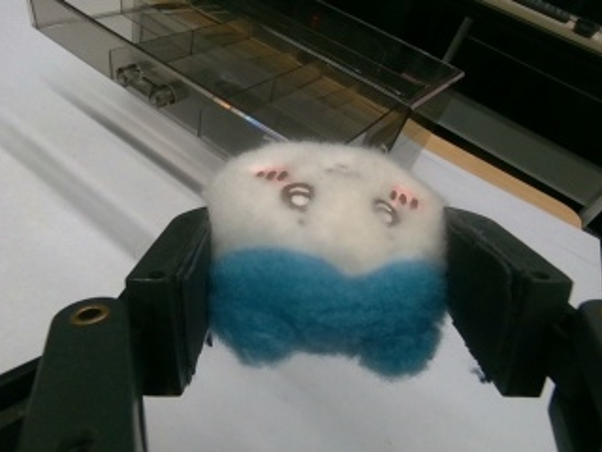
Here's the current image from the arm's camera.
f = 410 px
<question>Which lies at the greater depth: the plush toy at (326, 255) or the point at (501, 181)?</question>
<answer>The point at (501, 181).</answer>
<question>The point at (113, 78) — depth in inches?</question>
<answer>9.4in.</answer>
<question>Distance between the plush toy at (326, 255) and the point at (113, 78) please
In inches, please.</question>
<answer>8.7in.</answer>
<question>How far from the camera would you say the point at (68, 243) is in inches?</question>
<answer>8.9in.</answer>
